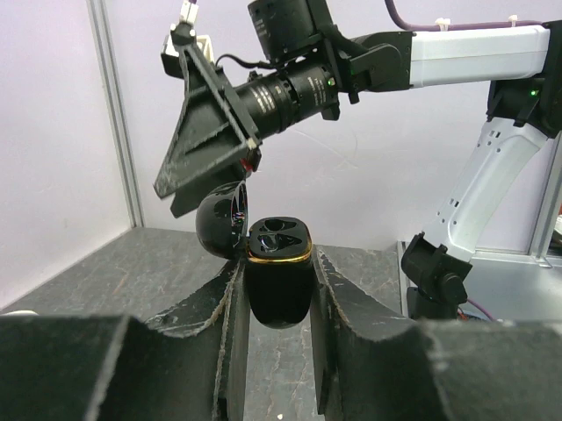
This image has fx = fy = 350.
* **the point at (478, 89) depth from viewpoint:** 679mm
* **the point at (205, 130) depth from viewpoint:** 285mm
* **the point at (467, 56) depth from viewpoint:** 361mm
* **the point at (214, 393) depth from viewpoint:** 66mm
